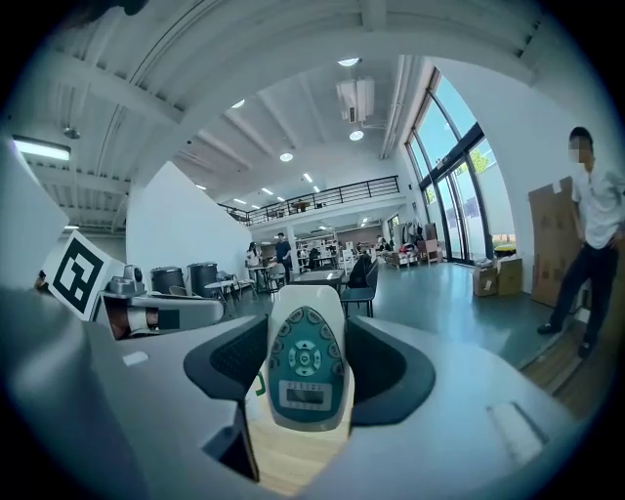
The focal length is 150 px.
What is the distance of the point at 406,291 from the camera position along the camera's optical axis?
2299mm

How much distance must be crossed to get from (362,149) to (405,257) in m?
4.80

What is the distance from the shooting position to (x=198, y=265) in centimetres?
254.3

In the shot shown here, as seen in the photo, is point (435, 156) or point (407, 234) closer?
point (435, 156)

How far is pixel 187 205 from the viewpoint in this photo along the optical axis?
279.5cm

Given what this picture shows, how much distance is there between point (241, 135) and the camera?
4.43 m

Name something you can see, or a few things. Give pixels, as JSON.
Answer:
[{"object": "person", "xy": [591, 245]}, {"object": "remote control", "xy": [305, 366]}]

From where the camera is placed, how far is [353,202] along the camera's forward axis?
18.442 feet

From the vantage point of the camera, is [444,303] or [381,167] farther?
[381,167]

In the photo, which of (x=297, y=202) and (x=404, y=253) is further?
(x=297, y=202)

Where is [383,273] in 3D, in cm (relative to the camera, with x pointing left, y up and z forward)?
(-199.8, -74.9, 383.8)

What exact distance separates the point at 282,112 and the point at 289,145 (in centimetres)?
175.1

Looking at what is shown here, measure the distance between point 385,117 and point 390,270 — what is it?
16.859ft

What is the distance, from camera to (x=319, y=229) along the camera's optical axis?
6511 mm

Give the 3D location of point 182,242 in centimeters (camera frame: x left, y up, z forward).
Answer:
(275.0, 9.3, 254.7)

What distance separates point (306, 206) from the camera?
661.2 centimetres

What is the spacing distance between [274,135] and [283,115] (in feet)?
3.40

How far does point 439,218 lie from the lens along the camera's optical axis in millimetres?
3366
